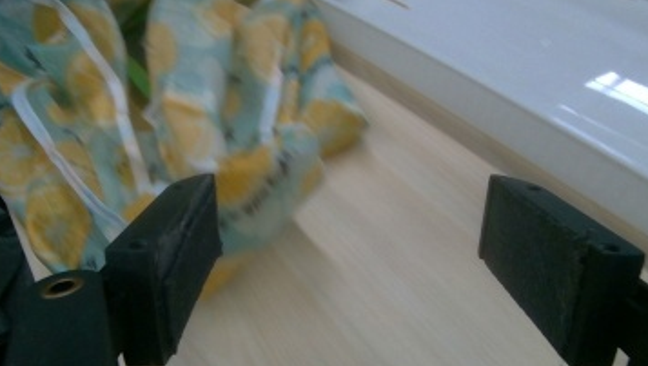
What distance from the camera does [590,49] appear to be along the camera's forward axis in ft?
0.88

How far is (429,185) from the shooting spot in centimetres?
22.3

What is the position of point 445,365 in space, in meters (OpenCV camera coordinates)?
(0.053, 0.079, 0.174)

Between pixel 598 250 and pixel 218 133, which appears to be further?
pixel 218 133

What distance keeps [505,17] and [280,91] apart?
189mm

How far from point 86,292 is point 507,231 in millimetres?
85

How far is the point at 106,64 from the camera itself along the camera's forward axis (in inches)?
8.41

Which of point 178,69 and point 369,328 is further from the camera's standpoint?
point 178,69

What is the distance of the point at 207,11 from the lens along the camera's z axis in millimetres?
227

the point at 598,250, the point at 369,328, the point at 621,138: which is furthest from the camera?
the point at 621,138

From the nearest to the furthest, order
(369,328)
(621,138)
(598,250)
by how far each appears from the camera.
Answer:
(598,250) < (369,328) < (621,138)

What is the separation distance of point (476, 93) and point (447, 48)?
0.257ft

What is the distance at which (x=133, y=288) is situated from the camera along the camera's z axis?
0.215 ft

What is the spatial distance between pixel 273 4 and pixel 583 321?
9.42 inches

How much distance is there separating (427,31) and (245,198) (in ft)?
0.67

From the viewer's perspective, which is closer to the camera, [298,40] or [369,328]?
[369,328]

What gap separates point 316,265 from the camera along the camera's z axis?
0.20 m

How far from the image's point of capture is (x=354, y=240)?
0.21 metres

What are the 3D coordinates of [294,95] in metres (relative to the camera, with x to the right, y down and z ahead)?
(-0.017, -0.052, 0.231)

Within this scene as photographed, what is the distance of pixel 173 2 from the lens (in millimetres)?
223

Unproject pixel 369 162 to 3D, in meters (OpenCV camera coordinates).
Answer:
(0.027, -0.013, 0.235)

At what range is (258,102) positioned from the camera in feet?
0.73

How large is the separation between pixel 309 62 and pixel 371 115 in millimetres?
52
